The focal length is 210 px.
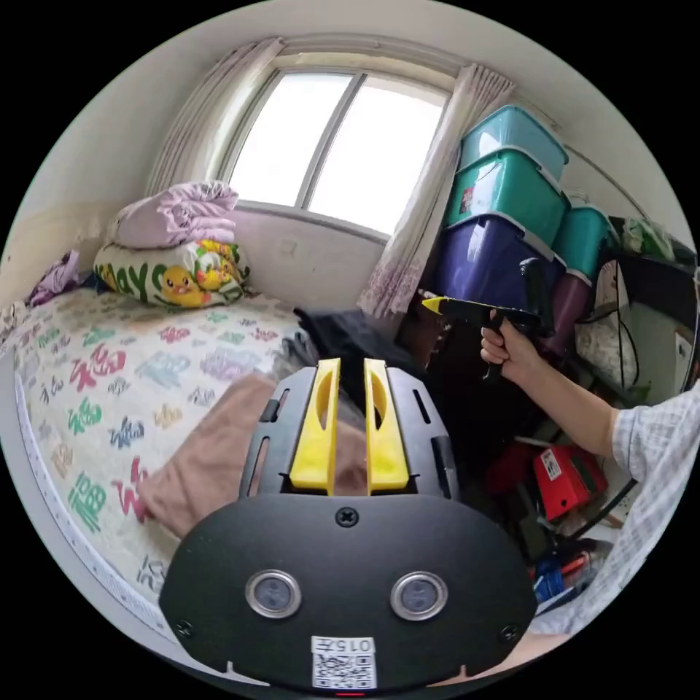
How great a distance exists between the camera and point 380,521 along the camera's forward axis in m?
0.044

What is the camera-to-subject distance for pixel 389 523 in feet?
0.144

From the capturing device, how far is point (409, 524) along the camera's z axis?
0.043 m
